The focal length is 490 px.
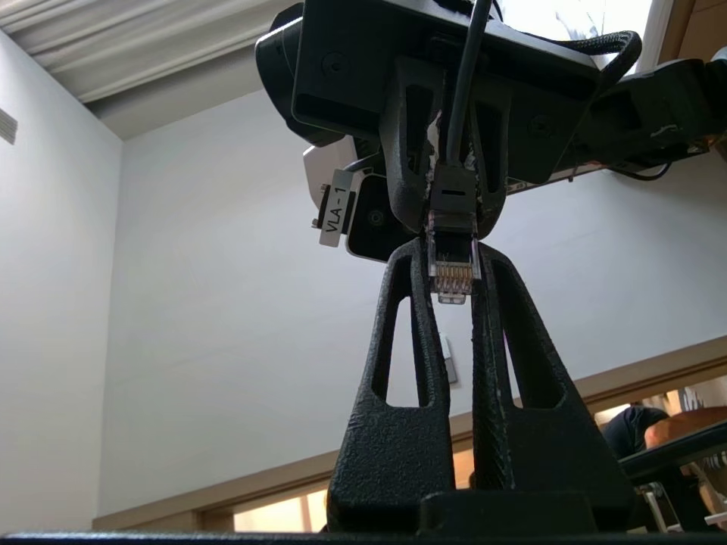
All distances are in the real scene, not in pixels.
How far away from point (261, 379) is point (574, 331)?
1084 mm

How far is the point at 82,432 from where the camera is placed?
1862 millimetres

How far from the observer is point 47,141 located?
231.2 cm

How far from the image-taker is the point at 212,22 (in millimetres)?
2453

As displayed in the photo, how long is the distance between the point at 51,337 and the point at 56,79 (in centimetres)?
141.7

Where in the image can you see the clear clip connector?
[451,266]

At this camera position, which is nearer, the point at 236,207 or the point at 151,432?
the point at 151,432

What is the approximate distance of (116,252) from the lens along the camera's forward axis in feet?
8.012

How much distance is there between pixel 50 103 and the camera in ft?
7.932

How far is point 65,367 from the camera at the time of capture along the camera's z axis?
194.8cm

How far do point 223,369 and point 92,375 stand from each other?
0.577 m

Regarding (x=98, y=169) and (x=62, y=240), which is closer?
(x=62, y=240)

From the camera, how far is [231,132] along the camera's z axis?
7.962ft

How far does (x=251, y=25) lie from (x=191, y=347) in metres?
1.591

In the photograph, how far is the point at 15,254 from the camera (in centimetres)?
194.1

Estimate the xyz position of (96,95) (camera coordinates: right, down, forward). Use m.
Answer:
(-1.383, -0.921, 2.665)

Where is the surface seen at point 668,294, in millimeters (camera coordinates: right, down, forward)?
(927, 68, 1405)

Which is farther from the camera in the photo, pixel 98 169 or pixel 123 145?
pixel 123 145
